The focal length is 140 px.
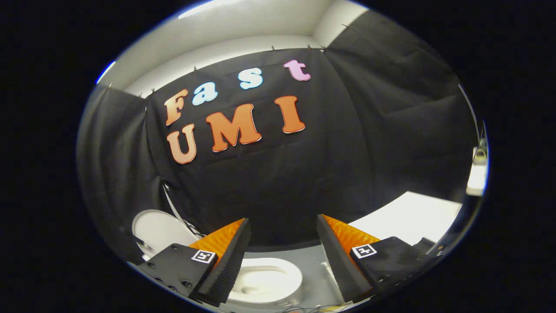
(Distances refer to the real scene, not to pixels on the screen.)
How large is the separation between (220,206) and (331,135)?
102.8 centimetres

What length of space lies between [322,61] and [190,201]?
6.205 feet

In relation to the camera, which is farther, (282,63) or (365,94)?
(282,63)

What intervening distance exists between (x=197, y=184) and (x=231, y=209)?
347 millimetres

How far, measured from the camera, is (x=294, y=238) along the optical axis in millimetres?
1010

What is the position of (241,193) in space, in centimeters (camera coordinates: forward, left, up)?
(97.0, 28.8, -25.7)

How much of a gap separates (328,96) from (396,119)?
1.828 ft

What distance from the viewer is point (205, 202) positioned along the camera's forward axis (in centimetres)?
98.1

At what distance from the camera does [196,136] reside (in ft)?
3.063

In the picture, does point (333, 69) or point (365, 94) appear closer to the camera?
point (365, 94)

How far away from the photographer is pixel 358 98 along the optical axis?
89.6 centimetres

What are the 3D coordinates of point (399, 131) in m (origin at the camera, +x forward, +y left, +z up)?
(0.662, -0.759, 0.224)

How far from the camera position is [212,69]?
921 millimetres

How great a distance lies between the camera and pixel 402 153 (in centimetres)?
67.7

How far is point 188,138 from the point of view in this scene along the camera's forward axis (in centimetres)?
93.4

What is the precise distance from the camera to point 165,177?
0.968 m
